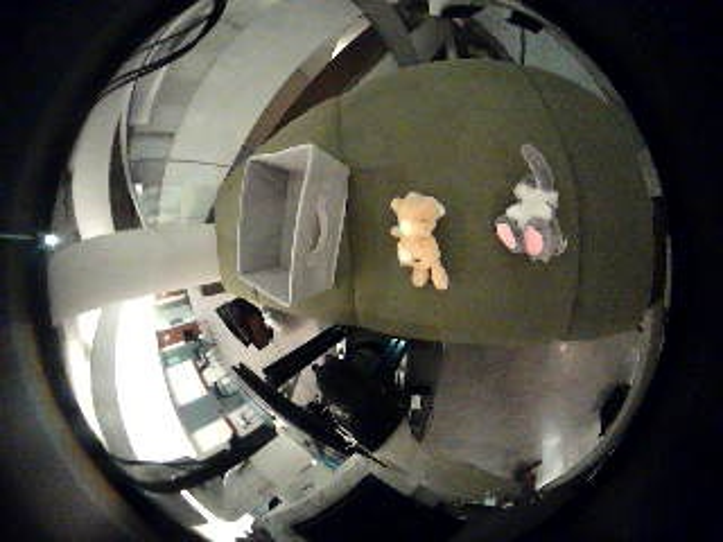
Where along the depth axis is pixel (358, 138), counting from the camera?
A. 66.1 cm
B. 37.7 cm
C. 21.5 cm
B.

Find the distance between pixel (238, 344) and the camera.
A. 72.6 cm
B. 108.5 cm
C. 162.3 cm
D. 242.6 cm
D.

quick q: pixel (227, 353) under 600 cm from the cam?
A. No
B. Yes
B.

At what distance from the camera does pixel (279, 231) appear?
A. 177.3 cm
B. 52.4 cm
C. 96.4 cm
B.

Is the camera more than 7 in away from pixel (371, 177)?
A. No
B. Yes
B.

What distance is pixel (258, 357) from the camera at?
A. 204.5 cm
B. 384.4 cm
A.

